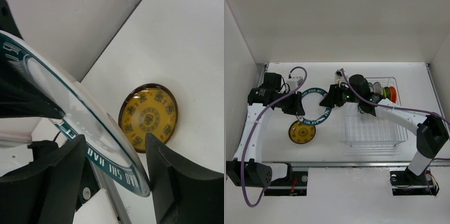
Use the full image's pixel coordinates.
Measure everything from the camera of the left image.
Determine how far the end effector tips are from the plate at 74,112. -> Something like 0.08 meters.
